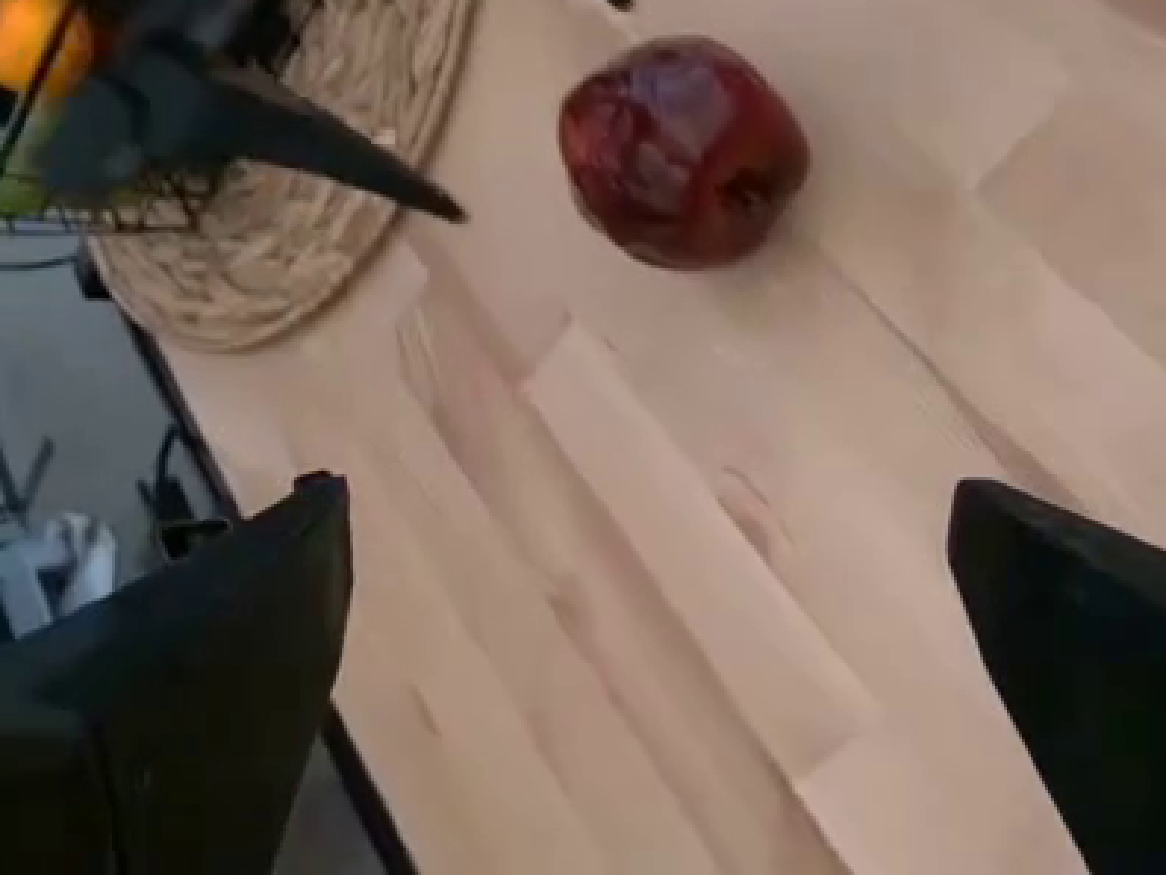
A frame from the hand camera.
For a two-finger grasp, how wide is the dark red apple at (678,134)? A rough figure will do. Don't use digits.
seven centimetres
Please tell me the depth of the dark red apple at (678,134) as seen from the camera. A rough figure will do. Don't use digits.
thirty centimetres
